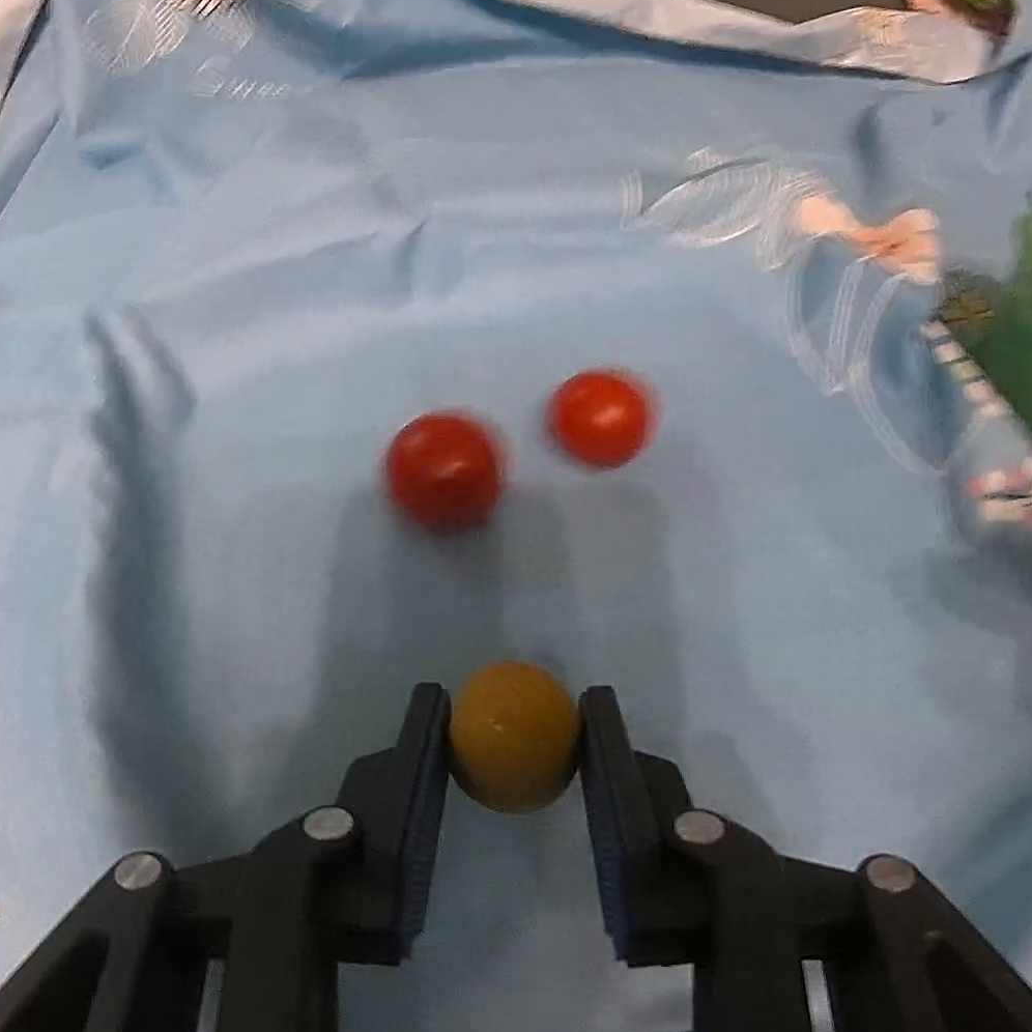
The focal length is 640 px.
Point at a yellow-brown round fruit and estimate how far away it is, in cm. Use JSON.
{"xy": [511, 712], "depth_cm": 10.6}
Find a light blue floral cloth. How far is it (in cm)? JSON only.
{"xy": [62, 576], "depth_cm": 12.2}
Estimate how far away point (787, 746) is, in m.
0.145
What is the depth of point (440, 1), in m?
0.321
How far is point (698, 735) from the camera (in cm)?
14.7
